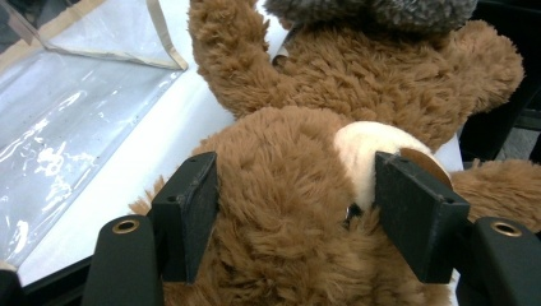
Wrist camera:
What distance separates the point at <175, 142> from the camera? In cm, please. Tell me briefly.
Looking through the camera, the point at <175, 142> is about 25 cm away.
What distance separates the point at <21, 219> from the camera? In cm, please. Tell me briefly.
Looking through the camera, the point at <21, 219> is about 21 cm away.
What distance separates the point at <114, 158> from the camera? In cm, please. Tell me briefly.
Looking through the camera, the point at <114, 158> is about 25 cm away.
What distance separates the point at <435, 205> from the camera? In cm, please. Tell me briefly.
Looking through the camera, the point at <435, 205> is about 7 cm away.
